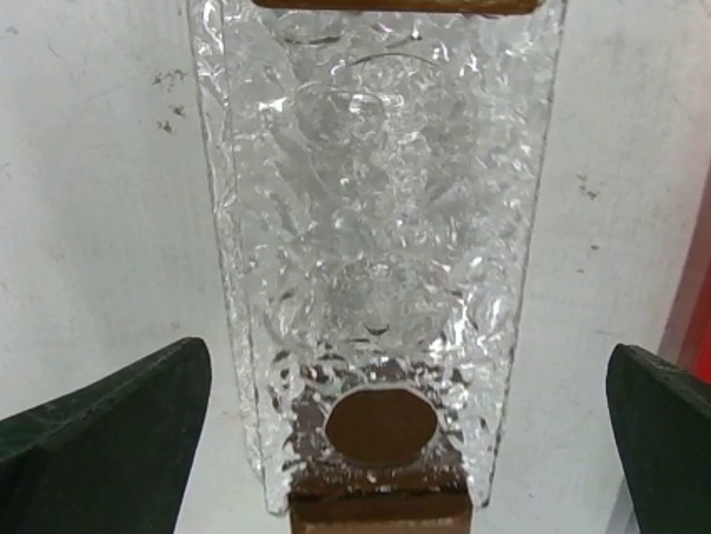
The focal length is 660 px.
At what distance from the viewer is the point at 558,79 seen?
8.62 inches

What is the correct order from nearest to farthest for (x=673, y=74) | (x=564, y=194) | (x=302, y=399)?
(x=302, y=399) < (x=673, y=74) < (x=564, y=194)

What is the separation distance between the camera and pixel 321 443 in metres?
0.204

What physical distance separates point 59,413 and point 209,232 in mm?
152

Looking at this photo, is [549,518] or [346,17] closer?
[346,17]

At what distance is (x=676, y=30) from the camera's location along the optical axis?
21.0 centimetres

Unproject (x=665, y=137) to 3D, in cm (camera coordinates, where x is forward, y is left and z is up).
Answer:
(22.9, -11.3, 4.7)

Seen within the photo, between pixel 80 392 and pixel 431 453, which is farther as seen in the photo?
pixel 431 453

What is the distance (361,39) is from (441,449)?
12.8 cm

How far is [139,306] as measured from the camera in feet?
0.872

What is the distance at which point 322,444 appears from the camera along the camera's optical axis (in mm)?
204

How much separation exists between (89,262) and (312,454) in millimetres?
116

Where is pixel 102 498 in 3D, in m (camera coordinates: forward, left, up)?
(0.102, 0.038, -0.035)

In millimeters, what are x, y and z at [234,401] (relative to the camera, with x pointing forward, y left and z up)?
(292, 52, -59)

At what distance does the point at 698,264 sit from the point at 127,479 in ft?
0.766

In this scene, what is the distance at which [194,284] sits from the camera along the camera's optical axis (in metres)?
0.260

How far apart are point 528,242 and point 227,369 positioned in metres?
0.135

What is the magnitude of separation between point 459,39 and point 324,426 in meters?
0.118

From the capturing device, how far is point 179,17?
0.210 meters

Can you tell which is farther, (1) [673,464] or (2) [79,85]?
(2) [79,85]

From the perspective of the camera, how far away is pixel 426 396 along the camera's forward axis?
0.194m

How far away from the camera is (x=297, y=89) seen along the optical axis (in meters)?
0.147

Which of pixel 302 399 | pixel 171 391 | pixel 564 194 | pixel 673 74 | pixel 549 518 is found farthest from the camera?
pixel 549 518
